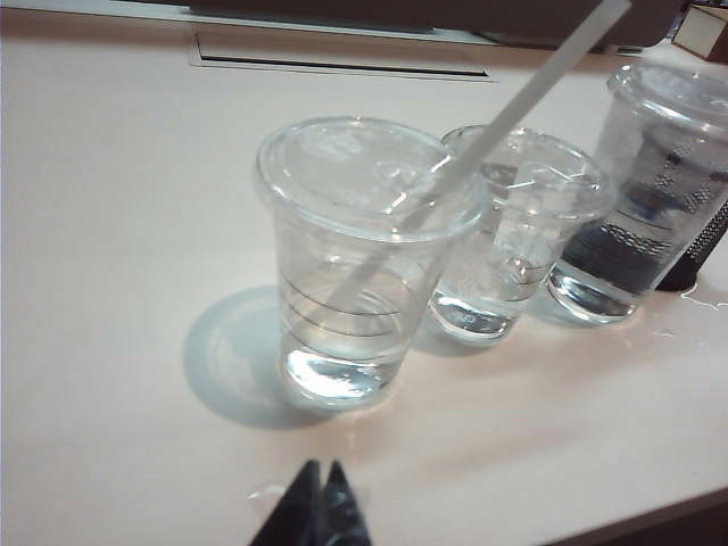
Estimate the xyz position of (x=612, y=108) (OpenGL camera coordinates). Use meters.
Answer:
(0.138, 0.096, -0.300)

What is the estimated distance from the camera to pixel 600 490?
0.259 meters

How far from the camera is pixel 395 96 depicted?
607 millimetres

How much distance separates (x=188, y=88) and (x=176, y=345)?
13.67 inches

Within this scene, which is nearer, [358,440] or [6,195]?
[358,440]

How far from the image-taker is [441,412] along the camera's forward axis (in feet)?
0.916

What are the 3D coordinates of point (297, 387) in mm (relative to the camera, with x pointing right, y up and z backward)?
(-39, -58, -266)

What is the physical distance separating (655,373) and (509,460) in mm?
132

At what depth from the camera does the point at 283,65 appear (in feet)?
2.037

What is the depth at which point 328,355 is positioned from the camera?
0.238 m

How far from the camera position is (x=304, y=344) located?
23.8cm

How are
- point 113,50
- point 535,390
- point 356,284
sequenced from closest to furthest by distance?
point 356,284 < point 535,390 < point 113,50

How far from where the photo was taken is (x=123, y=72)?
0.532 m

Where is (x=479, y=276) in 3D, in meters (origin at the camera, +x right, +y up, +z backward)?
(0.059, -0.002, -0.286)

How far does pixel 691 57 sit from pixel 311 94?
865 millimetres

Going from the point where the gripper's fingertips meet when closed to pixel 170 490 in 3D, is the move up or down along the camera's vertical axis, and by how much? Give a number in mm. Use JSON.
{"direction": "down", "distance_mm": 55}

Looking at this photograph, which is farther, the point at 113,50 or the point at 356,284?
the point at 113,50

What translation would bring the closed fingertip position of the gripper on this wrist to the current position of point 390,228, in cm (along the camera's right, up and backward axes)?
(1.5, 5.5, -9.2)

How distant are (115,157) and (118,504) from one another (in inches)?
11.36

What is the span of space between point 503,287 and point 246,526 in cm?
17.4

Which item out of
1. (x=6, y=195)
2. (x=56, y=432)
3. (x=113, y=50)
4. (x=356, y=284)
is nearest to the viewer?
(x=356, y=284)

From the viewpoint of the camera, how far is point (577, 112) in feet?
2.194

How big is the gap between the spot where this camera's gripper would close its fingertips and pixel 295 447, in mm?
163

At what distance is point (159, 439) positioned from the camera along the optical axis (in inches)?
9.46

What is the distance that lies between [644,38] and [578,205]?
2.746 feet

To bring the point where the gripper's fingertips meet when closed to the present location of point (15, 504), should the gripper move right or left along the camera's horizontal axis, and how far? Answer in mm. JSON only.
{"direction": "left", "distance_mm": 136}

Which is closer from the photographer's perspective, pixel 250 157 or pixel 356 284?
pixel 356 284
